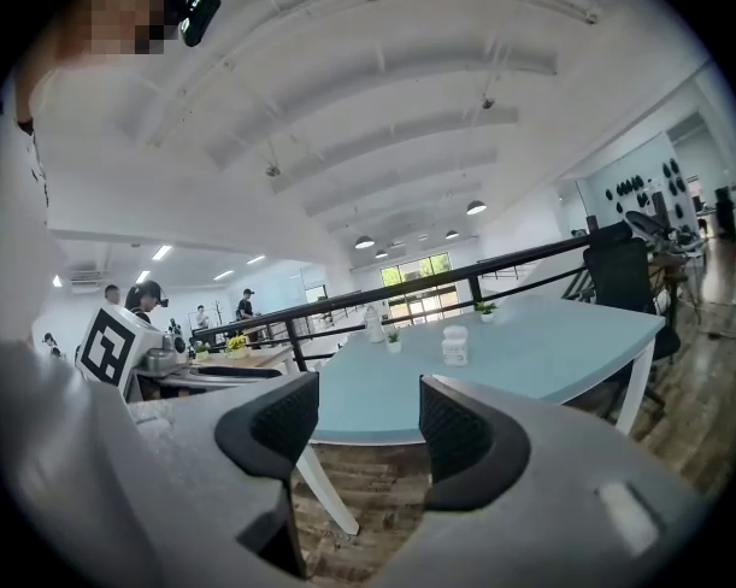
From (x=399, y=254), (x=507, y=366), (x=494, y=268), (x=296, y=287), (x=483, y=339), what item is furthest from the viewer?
(x=399, y=254)

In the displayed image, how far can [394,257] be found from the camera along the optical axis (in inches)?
260.19

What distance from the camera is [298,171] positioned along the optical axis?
3.219 meters

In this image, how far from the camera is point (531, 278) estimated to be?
7.039 ft

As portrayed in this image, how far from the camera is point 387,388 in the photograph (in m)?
0.491

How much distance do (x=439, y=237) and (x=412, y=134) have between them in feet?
13.495

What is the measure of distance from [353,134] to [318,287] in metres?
4.347

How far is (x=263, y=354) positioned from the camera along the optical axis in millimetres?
1183

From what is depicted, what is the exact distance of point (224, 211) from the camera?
104.37 inches

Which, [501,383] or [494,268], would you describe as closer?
[501,383]

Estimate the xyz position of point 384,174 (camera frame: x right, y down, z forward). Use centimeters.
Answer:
(41.7, -295.9, 398.7)

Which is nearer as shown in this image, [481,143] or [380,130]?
[380,130]

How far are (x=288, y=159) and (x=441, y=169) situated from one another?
3766mm

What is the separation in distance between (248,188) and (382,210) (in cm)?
393.2

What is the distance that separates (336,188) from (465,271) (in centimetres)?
425.5

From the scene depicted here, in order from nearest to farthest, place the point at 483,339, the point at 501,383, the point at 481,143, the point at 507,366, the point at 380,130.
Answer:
the point at 501,383 → the point at 507,366 → the point at 483,339 → the point at 380,130 → the point at 481,143

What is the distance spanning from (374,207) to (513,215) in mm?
4125

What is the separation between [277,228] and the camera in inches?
156.55

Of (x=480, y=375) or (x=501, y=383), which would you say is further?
(x=480, y=375)

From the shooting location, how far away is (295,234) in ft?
15.024

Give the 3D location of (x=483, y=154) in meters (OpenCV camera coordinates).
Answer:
(2.969, -3.538, 3.479)

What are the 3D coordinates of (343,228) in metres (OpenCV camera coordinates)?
(-0.840, -2.283, 6.079)

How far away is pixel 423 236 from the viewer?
6.329m
